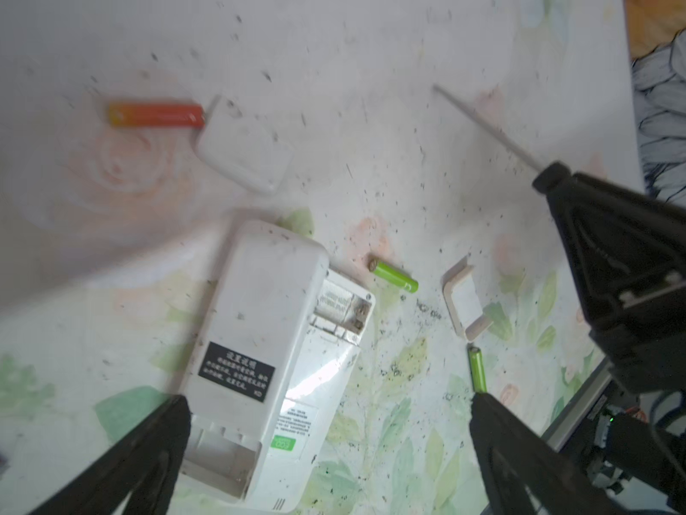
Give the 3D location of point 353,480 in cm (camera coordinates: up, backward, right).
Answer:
(-15.7, -22.3, 0.7)

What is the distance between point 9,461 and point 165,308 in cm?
8.7

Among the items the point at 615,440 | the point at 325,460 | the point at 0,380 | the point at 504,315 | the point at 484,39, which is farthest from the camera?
the point at 615,440

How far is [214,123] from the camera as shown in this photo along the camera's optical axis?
6.09 inches

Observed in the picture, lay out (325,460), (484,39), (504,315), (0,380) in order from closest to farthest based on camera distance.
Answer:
(0,380), (325,460), (484,39), (504,315)

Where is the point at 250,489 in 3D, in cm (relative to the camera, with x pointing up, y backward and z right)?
(-11.7, -15.8, -5.1)

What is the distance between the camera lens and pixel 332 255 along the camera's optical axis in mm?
200

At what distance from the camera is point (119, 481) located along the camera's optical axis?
65 millimetres

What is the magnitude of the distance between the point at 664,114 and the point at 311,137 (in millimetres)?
586

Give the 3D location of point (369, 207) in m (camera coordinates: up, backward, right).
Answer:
(0.035, -0.211, 0.019)

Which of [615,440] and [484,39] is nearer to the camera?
[484,39]

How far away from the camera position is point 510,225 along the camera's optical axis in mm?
290

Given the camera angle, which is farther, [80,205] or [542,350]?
[542,350]

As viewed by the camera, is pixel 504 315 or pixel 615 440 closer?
pixel 504 315

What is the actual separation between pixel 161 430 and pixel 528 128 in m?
0.357

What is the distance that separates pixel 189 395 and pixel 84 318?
6.3 centimetres

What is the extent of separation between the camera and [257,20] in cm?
16.5

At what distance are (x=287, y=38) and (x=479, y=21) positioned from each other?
0.183 meters

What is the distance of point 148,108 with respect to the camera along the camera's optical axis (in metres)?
0.136

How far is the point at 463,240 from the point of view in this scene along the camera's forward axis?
0.260m

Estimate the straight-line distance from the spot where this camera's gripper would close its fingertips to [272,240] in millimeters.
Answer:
91

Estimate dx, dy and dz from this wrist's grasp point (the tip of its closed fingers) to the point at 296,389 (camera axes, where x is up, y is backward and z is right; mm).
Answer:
(-27, -83, -24)

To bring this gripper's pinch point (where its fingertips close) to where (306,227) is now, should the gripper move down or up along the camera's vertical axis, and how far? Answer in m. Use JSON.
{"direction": "up", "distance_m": 0.067}

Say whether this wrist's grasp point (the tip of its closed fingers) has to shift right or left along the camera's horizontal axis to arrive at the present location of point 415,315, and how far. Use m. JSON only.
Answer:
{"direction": "right", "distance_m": 0.063}

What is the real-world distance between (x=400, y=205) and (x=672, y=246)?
144mm

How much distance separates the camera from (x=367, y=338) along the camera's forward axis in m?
0.220

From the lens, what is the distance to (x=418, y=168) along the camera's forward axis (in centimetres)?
22.9
